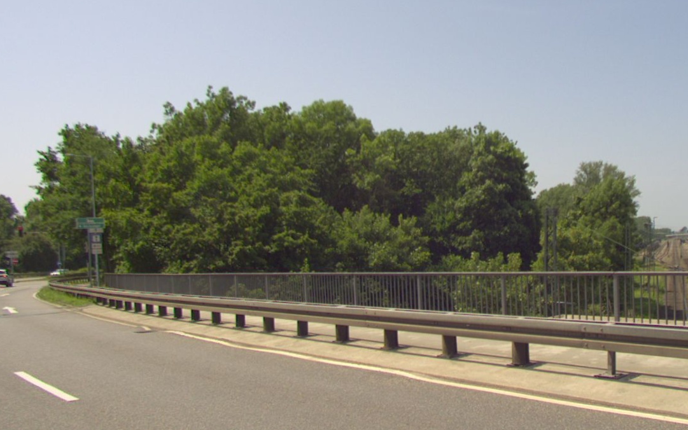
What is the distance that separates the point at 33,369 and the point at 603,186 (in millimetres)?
73782

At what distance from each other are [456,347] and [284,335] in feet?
13.3

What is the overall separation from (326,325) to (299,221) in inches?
1066

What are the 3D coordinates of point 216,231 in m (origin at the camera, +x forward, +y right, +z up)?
(35.60, -6.80, -0.94)

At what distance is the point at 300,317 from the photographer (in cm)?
1225

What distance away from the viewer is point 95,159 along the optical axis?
46.7 metres

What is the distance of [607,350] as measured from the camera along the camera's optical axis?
801cm

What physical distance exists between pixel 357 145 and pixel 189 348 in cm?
5473

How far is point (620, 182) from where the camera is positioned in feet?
241

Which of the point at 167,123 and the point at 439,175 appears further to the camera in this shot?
the point at 439,175

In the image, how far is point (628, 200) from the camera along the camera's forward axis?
72.9 meters

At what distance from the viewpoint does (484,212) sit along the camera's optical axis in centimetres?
6514

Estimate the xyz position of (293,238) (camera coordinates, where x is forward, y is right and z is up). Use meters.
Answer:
(37.14, -2.81, -1.37)

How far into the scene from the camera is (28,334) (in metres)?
14.7

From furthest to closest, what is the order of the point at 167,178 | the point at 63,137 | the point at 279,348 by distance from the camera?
the point at 63,137, the point at 167,178, the point at 279,348

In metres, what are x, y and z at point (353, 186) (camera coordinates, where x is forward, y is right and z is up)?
(66.50, 1.09, 2.81)

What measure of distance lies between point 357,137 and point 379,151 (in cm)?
601

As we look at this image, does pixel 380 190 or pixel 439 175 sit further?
pixel 439 175

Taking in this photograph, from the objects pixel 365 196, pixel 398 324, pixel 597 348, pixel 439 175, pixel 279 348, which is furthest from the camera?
pixel 439 175

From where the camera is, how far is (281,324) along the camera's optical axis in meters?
13.7

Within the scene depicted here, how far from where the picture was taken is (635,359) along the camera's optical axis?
7.48 meters

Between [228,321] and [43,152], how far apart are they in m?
50.3

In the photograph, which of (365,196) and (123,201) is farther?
(365,196)
